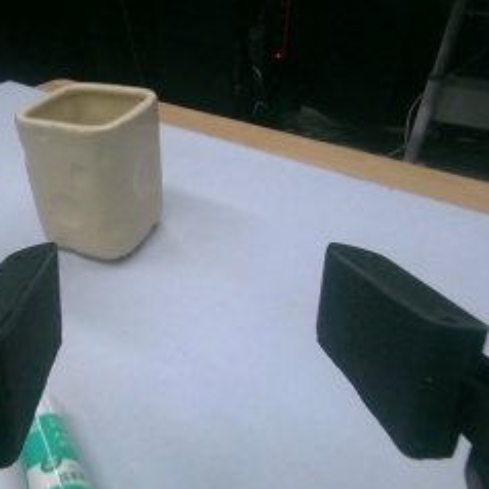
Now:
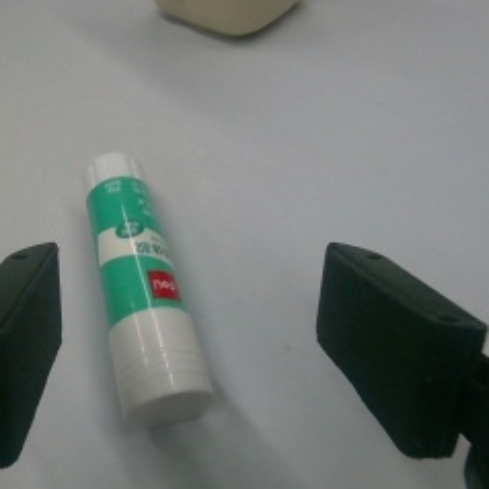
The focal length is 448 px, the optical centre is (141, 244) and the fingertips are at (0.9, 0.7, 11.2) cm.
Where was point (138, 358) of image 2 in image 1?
out of view
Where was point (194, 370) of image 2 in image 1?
out of view
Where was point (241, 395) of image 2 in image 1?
out of view
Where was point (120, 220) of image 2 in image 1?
[43, 456]
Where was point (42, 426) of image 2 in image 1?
out of view
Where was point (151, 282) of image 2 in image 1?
out of view
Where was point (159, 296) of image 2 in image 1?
out of view
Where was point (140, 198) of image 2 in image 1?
[56, 431]
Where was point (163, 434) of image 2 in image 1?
out of view
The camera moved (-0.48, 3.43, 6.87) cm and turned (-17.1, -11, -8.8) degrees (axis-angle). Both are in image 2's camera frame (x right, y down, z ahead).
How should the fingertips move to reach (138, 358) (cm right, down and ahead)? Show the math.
Match in image 1: out of view, so can't triangulate
Depth by eye ≈ 12.2 cm
Right of the camera = (x − centre x) × depth / focal length = (138 − 141) × 12.2 / 448 = -0.1 cm
Down from the camera = (y − centre y) × depth / focal length = (358 − 244) × 12.2 / 448 = 3.1 cm
From the fingertips = (right, down, depth) − fingertips = (-0.1, 3.1, 12.2) − (0.9, 0.7, 11.2) = (-1.0, 2.4, 1.0) cm
Between the fingers? no
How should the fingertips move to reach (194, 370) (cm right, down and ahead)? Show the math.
Match in image 1: out of view, so can't triangulate
Depth by eye ≈ 12.0 cm
Right of the camera = (x − centre x) × depth / focal length = (194 − 141) × 12.0 / 448 = 1.4 cm
Down from the camera = (y − centre y) × depth / focal length = (370 − 244) × 12.0 / 448 = 3.4 cm
From the fingertips = (right, down, depth) − fingertips = (1.4, 3.4, 12.0) − (0.9, 0.7, 11.2) = (0.5, 2.7, 0.8) cm
Between the fingers? no
